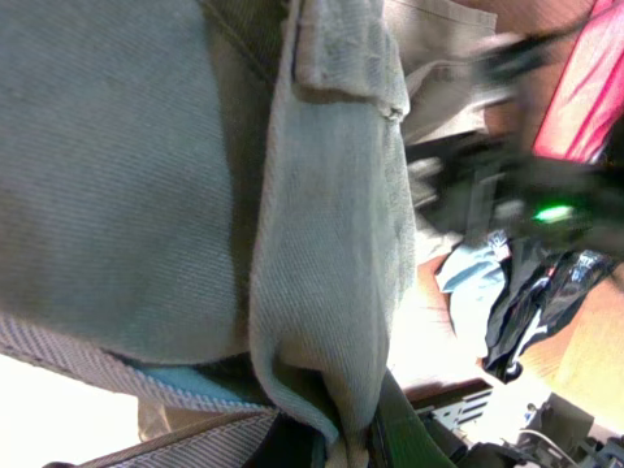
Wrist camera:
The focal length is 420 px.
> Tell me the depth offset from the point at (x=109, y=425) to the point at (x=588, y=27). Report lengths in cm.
~18.1 cm
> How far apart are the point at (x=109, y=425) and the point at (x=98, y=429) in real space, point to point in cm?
~0.7 cm
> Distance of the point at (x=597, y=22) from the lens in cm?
~50.4 cm
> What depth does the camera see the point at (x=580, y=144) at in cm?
~59.0 cm
